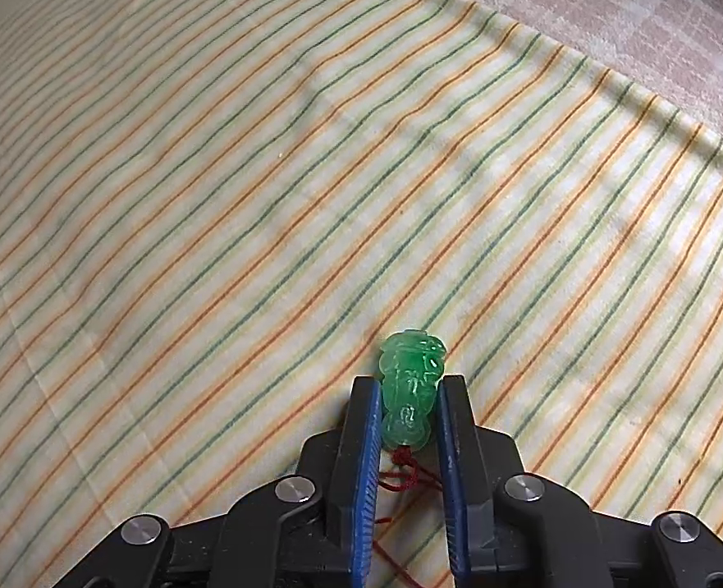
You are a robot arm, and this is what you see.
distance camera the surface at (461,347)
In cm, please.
Looks like 12.6 cm.
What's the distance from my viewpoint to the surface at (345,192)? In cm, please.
Depth: 14.4 cm.
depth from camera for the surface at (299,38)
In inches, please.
Somewhere near 6.6 in.
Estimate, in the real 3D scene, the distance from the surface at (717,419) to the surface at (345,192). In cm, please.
Straight line: 12.5 cm.
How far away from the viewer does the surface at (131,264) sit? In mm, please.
I'd estimate 142 mm.
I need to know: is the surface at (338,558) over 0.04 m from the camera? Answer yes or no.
Yes
